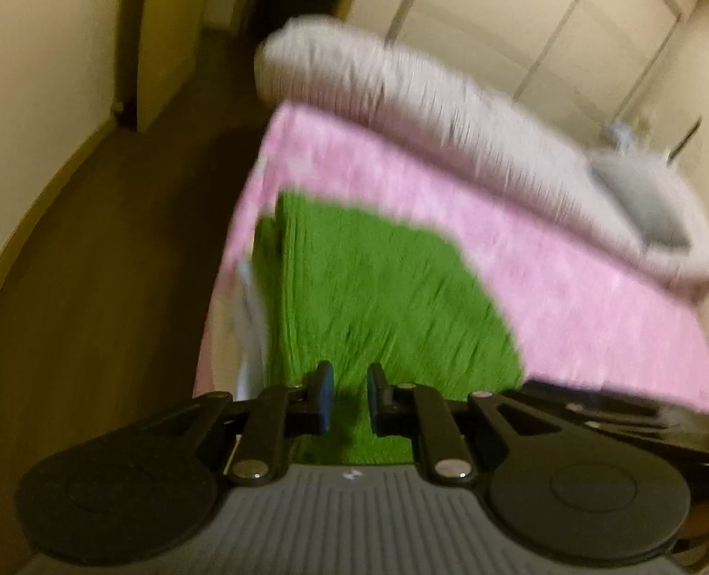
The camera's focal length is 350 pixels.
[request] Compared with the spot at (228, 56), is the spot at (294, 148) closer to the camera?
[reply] Yes
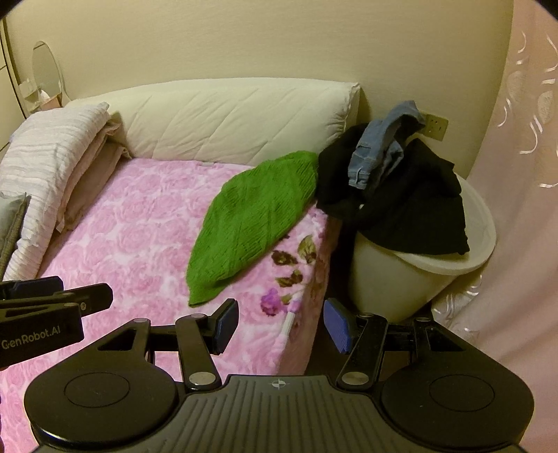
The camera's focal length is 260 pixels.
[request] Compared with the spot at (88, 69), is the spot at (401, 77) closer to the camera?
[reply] Yes
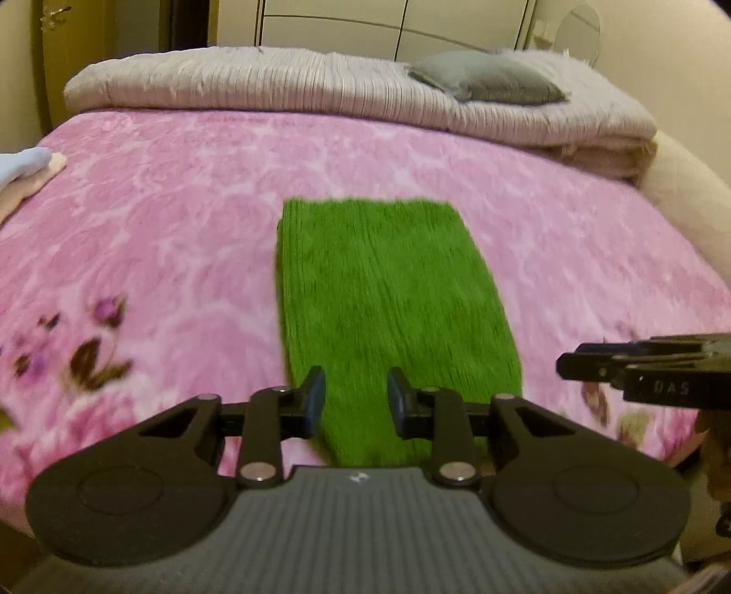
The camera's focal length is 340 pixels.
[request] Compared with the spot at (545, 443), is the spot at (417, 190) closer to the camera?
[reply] No
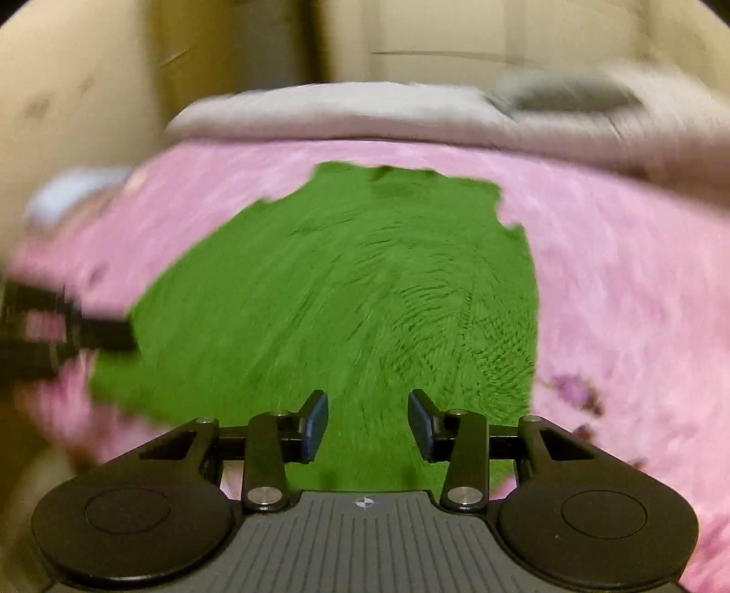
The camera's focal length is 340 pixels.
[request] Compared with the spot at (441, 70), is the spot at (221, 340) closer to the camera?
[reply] Yes
